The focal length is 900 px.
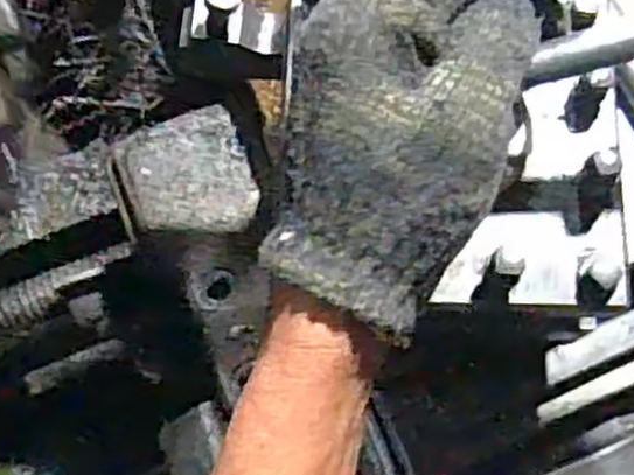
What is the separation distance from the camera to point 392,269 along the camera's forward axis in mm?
275

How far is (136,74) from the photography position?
0.721 meters

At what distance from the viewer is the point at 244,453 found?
0.958 feet

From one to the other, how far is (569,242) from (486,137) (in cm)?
10.3

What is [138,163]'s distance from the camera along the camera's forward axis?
0.587m

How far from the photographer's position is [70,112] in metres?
0.730

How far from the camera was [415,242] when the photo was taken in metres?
0.271

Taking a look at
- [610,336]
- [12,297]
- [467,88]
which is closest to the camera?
[467,88]

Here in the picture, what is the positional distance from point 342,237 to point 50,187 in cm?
53.4

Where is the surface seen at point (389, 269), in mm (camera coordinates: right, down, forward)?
(22, 9, 276)

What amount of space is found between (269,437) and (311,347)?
0.031m

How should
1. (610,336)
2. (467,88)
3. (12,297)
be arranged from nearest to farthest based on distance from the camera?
1. (467,88)
2. (610,336)
3. (12,297)

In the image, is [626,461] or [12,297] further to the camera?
[12,297]

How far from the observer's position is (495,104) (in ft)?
0.863

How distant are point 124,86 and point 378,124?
1.634 ft

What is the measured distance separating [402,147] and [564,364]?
0.262 metres

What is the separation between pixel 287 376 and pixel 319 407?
14mm

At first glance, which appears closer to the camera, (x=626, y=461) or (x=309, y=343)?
(x=309, y=343)

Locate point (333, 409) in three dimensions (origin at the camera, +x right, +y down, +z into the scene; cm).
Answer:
(0.6, 5.4, 29.5)

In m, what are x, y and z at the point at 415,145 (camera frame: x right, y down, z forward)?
(0.029, -0.027, 0.260)

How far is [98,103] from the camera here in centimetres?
72.9

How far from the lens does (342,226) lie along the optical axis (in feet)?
0.897

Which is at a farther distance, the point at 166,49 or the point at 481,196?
the point at 166,49
